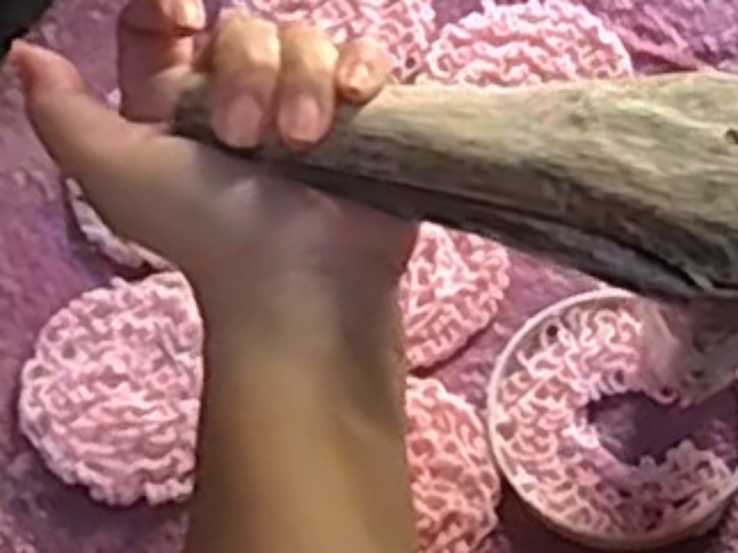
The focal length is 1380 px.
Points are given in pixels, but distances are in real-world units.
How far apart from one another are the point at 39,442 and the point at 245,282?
0.417 ft

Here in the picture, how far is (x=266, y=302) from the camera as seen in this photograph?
1.240 feet

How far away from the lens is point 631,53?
0.520 m

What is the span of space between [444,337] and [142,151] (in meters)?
0.138

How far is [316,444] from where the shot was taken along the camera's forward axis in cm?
37.1

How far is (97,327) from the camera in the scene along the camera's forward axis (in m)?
0.491

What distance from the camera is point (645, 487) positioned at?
1.454 ft

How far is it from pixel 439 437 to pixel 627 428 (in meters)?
0.062

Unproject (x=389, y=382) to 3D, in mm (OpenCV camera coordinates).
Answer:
(7, 30, 391)

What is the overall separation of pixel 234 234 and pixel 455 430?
0.119 m

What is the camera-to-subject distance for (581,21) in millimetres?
525

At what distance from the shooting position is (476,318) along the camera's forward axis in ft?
1.577

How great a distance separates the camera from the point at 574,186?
14.21 inches

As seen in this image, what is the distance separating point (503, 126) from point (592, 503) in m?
0.138

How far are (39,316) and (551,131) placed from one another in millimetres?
214

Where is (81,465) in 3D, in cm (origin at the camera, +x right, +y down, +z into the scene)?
(-9.0, 6.0, 46.7)

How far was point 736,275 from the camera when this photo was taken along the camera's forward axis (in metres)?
0.351

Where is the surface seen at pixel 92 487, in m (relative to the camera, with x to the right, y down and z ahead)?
(-0.086, 0.067, 0.463)
